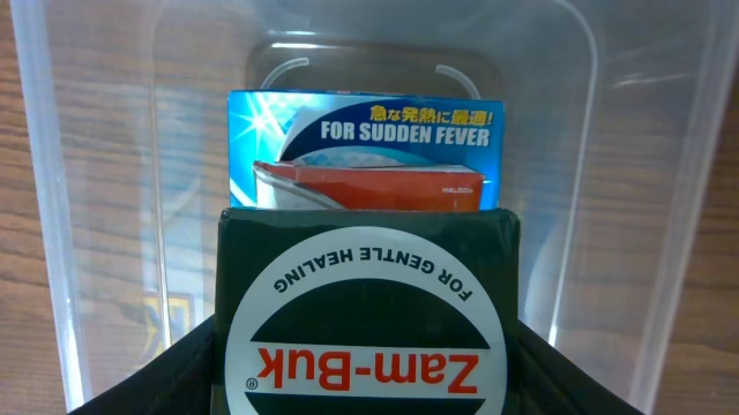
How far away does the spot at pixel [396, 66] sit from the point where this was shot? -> approximately 0.163 m
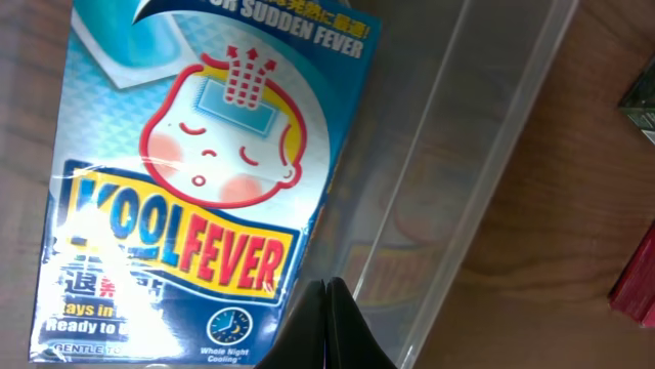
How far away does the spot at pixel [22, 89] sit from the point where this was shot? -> approximately 0.133 m
